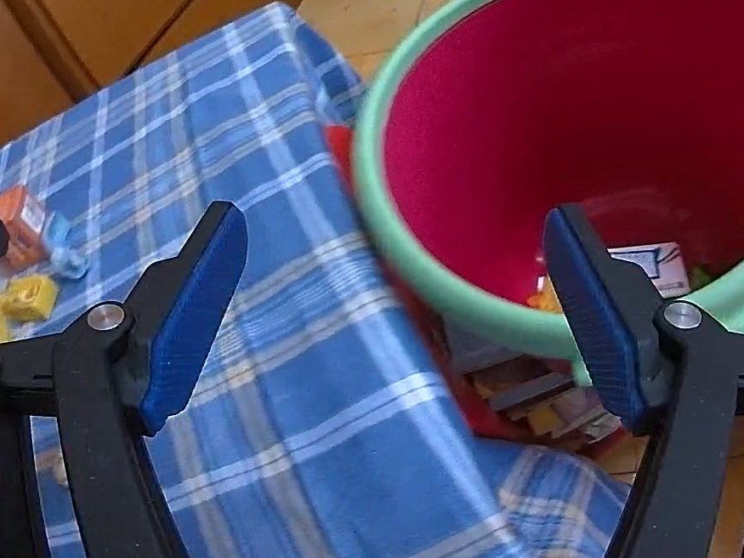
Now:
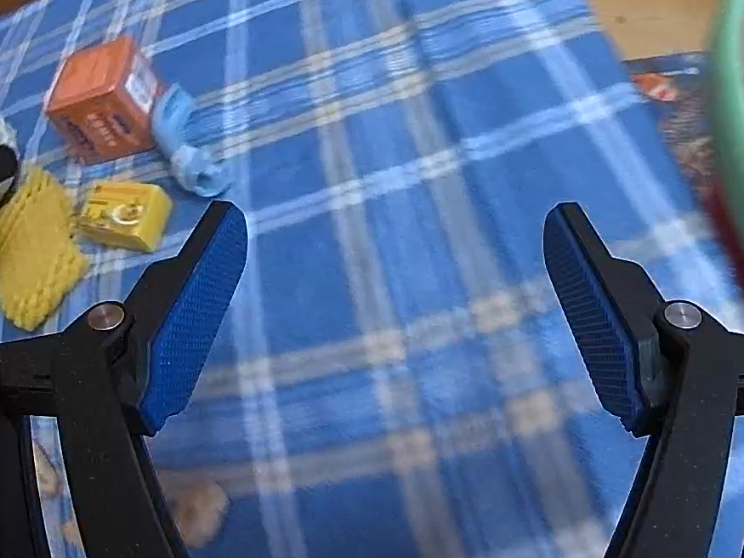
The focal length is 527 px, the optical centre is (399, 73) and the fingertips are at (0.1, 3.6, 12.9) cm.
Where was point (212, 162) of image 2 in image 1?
[78, 257]
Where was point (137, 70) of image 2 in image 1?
[28, 205]
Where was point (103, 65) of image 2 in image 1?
[6, 204]
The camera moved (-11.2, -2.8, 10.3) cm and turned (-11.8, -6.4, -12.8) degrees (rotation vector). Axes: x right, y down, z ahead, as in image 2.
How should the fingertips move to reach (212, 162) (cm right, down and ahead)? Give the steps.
In image 1: (78, 257)
Lens distortion: too large to triangulate
Depth by eye ≈ 22.3 cm
Right of the camera ≈ -8.4 cm
Down from the camera ≈ 4.0 cm
Offset = (right, down, depth) - fingertips = (-8.4, 4.0, 22.3) - (0.1, 3.6, 12.9) = (-8.5, 0.4, 9.4) cm
Would closing now pinch that exact spot? no
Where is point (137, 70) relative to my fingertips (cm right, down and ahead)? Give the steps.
In image 1: (28, 205)
Lens distortion: too large to triangulate
Depth by eye ≈ 24.3 cm
Right of the camera ≈ -13.3 cm
Down from the camera ≈ -0.2 cm
Offset = (right, down, depth) - fingertips = (-13.3, -0.2, 24.3) - (0.1, 3.6, 12.9) = (-13.4, -3.8, 11.4) cm
Would closing now pinch that exact spot? no
